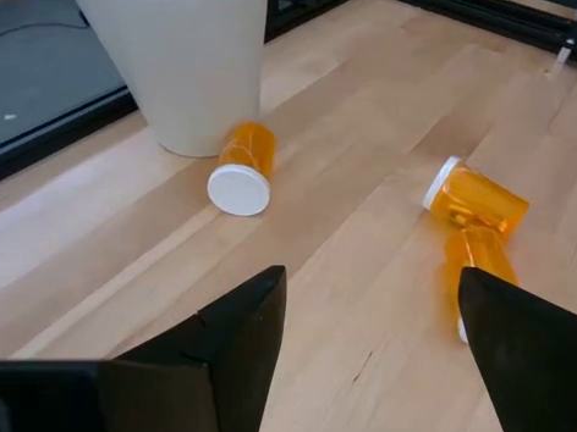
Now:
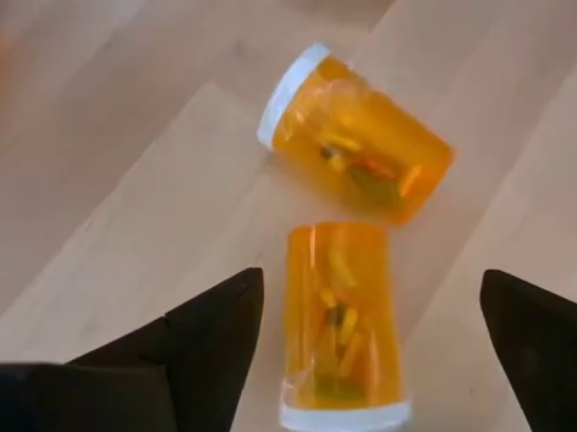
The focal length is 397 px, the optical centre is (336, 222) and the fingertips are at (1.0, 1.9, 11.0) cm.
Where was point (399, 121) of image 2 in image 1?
[495, 193]
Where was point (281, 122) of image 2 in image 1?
[436, 194]
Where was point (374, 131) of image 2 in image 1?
[484, 196]
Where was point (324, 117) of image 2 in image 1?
[457, 191]
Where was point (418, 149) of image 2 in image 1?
[509, 204]
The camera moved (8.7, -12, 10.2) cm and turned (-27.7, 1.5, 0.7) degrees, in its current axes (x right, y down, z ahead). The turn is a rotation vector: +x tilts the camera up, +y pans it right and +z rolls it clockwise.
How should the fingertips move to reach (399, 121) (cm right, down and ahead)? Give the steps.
Match in image 1: (495, 193)
Lens distortion: small
With the camera's turn undone = (495, 193) rotated by (27.7, -1.5, -0.7) degrees = (508, -26)
Parallax in y = -26 - 121 = -147 px
Pixels from centre = -26 - 222 = -248 px
Depth = (focal length * move down - pixels from centre * move ahead) / parallax = (397 * (-12) - (-248) * 10.2) / (-147) = (-4764 - (-2529.6)) / (-147) = -2234.4 / (-147) = 15.2 cm
Right of the camera = (x - centre x) * depth / focal length = (399 - 336) * 15.2 / 397 = 2.4 cm
Down from the camera = (y - centre y) * depth / focal length = (121 - 222) * 15.2 / 397 = -3.9 cm
Offset = (right, down, depth) - fingertips = (2.4, -3.9, 15.2) - (1.0, 1.9, 11.0) = (1.4, -5.8, 4.2) cm
Would the fingertips close on that exact spot? no
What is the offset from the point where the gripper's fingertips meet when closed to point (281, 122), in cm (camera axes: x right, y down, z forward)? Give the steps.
Match in image 1: (436, 194)
Lens distortion: small
With the camera's turn undone = (436, 194) rotated by (27.7, -1.5, -0.7) degrees = (439, -24)
Parallax in x = 439 - 281 = 158 px
Pixels from centre = 439 - 336 = 103 px
Depth = (focal length * move right - pixels from centre * move ahead) / parallax = (397 * 8.7 - 103 * 10.2) / 158 = (3453.9 - 1050.6) / 158 = 2403.3 / 158 = 15.2 cm
Right of the camera = (x - centre x) * depth / focal length = (281 - 336) * 15.2 / 397 = -2.1 cm
Down from the camera = (y - centre y) * depth / focal length = (122 - 222) * 15.2 / 397 = -3.8 cm
Offset = (right, down, depth) - fingertips = (-2.1, -3.8, 15.2) - (1.0, 1.9, 11.0) = (-3.1, -5.7, 4.2) cm
Would the fingertips close on that exact spot? no
